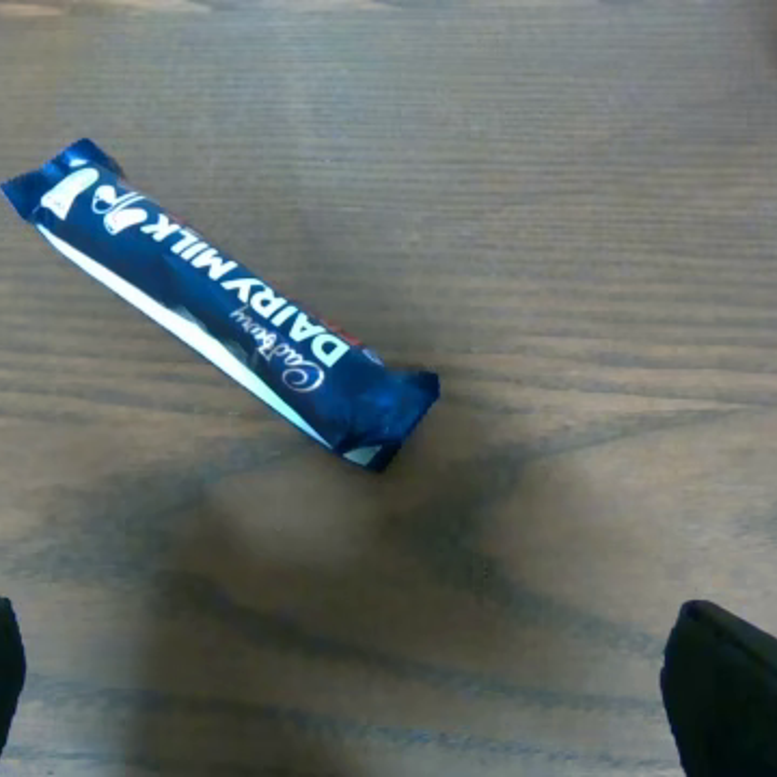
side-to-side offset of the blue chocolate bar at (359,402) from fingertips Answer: Right 0.7 cm.
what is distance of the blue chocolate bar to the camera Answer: 19.1 cm.
